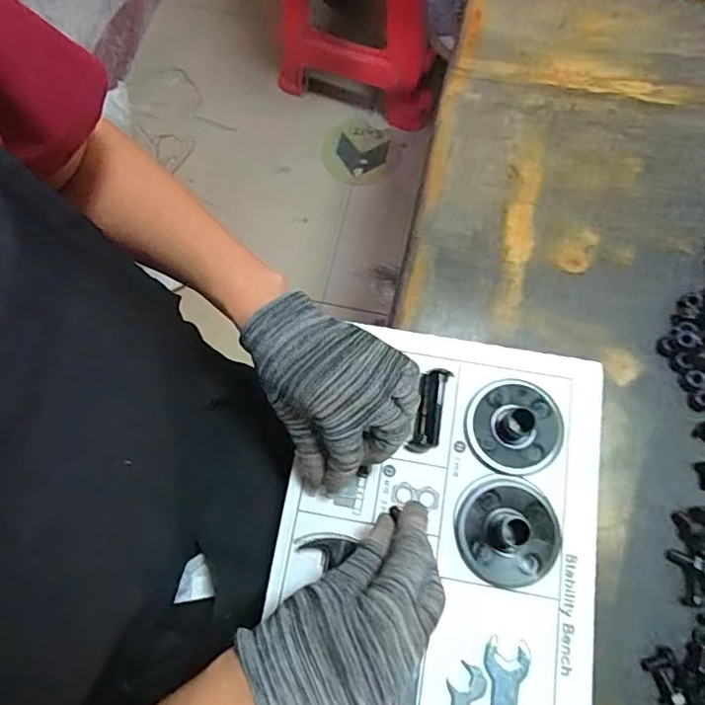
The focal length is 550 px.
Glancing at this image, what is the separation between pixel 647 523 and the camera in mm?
406

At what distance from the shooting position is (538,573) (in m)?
0.39

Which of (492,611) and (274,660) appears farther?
(492,611)

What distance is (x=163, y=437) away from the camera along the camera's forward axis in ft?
1.01

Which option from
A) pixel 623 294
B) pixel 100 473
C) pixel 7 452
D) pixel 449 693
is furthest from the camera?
pixel 623 294

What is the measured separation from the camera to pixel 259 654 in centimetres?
29.2

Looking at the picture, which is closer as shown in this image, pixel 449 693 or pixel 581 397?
pixel 449 693

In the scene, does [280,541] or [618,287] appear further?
[618,287]

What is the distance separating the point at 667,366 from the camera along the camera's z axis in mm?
438

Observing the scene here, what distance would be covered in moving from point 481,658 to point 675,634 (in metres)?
0.14

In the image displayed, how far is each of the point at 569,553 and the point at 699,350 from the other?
19.1cm

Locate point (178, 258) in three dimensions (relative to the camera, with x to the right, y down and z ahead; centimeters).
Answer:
(-12.3, -6.6, 38.8)

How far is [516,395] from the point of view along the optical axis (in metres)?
0.42

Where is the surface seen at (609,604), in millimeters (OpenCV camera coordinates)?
(182, 178, 389)

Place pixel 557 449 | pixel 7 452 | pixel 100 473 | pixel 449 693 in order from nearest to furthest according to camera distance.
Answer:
1. pixel 7 452
2. pixel 100 473
3. pixel 449 693
4. pixel 557 449

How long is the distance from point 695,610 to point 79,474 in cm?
40.4

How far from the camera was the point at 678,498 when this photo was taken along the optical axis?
0.41 meters

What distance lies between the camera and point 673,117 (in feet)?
1.70

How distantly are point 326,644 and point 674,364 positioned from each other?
34.0 cm

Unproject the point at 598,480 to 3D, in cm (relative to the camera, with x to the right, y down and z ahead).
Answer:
(18.4, 9.6, 41.2)

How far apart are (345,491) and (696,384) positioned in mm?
285

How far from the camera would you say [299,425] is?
37.5cm

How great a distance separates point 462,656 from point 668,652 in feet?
0.46
